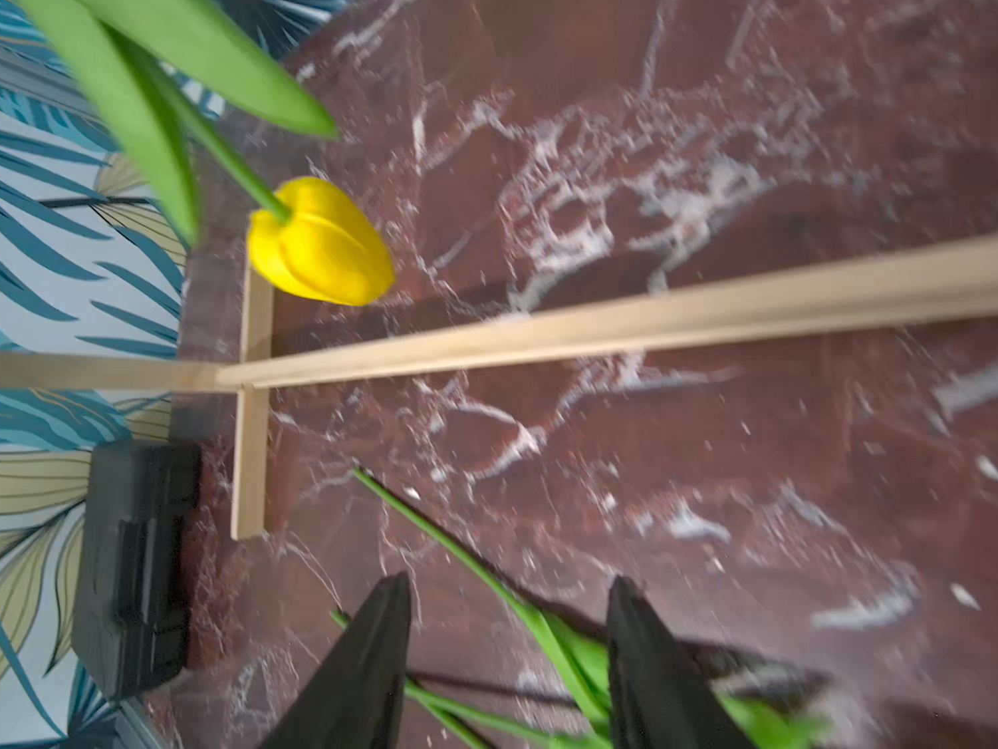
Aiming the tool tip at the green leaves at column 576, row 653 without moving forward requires 3.5 centimeters right and 13.1 centimeters down.
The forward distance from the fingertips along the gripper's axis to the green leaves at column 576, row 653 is 6.8 centimeters.
